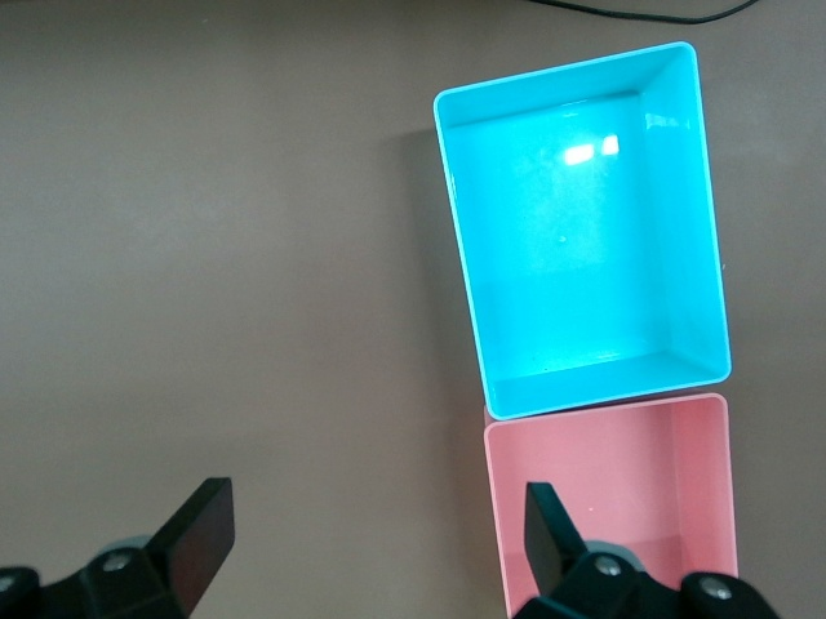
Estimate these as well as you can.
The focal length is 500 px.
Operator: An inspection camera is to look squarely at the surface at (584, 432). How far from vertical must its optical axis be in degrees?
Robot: approximately 0 degrees
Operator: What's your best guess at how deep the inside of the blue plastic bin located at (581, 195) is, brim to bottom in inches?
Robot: approximately 4 inches
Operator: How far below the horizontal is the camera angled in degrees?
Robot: approximately 83 degrees
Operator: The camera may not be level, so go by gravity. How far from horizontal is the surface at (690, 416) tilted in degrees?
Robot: approximately 85 degrees
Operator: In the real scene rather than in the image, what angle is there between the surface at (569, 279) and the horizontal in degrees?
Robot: approximately 0 degrees
